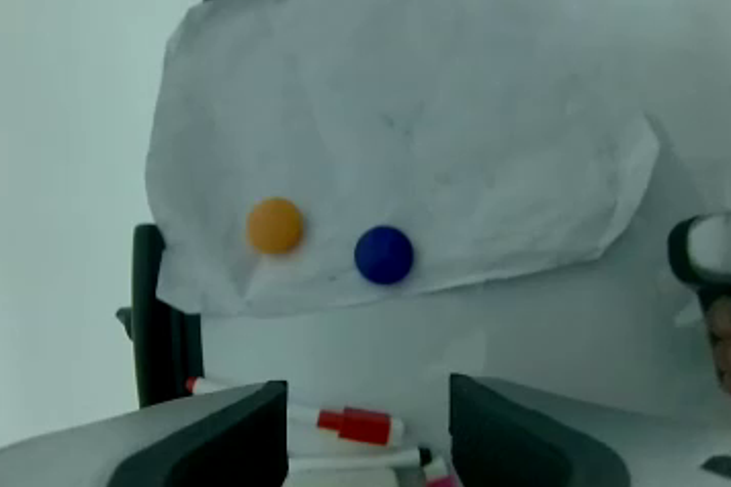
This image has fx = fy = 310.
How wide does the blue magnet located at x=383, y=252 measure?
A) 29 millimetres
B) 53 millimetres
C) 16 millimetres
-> A
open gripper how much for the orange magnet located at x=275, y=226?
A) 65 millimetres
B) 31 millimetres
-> B
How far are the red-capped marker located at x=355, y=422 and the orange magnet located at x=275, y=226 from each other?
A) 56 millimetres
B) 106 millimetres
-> B
